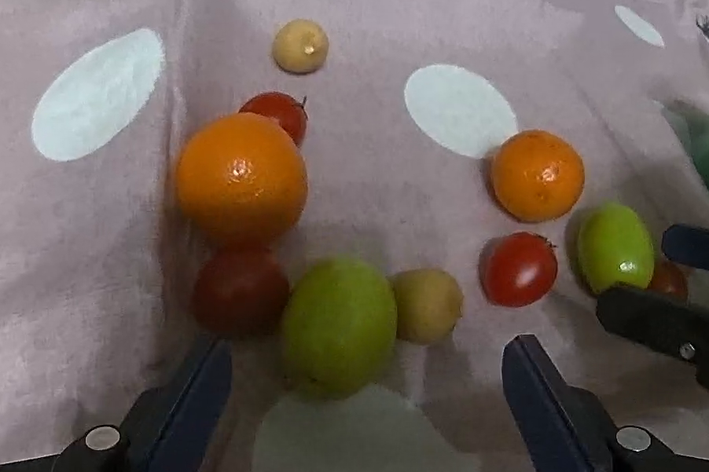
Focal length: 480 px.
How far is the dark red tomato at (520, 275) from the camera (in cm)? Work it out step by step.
Physical size ~ 2.8 cm
Endpoints: (507, 236), (530, 303)
Apparent size = sqrt((530 - 507)**2 + (303 - 236)**2) = 71 px
Distance = focal length * physical size / apparent size = 480 * 2.8 / 71 = 18.9 cm
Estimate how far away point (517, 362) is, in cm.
10.1
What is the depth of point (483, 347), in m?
0.176
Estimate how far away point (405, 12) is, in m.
0.275
